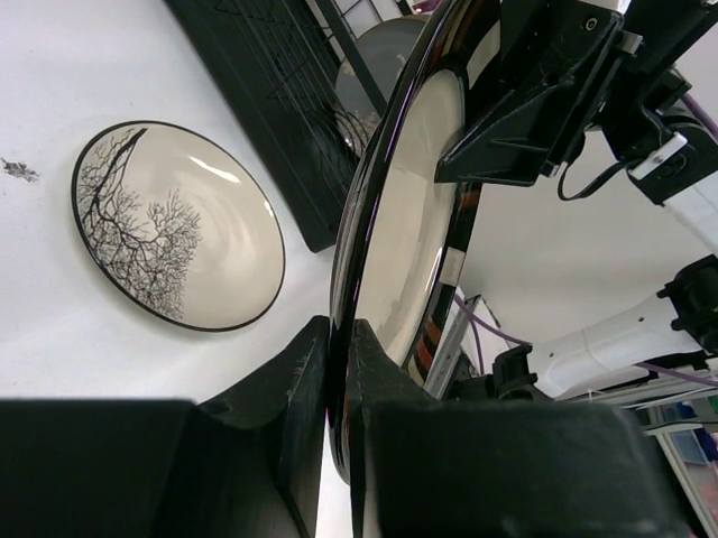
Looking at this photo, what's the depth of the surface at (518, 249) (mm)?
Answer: About 918 millimetres.
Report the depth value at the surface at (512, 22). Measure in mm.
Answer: About 238 millimetres.
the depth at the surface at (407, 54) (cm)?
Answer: About 63.0 centimetres.
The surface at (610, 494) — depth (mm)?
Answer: About 30 millimetres.
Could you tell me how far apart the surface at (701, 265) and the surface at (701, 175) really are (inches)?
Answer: About 8.5 inches.
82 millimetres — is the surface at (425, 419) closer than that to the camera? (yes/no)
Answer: Yes.
